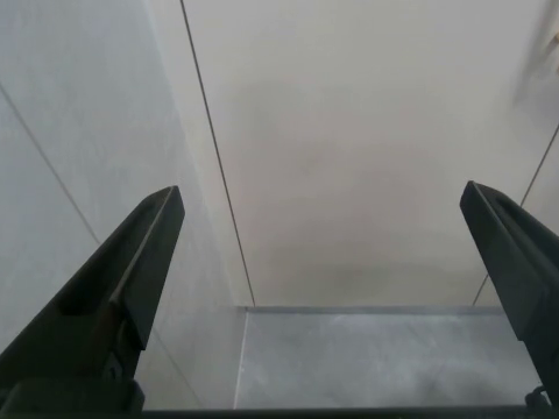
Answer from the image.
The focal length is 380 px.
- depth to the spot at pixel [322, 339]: 29.5 inches.
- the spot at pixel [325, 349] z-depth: 28.9 inches.
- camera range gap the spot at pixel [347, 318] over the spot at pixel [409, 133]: 12.9 inches.
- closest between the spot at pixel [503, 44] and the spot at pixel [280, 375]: The spot at pixel [503, 44].
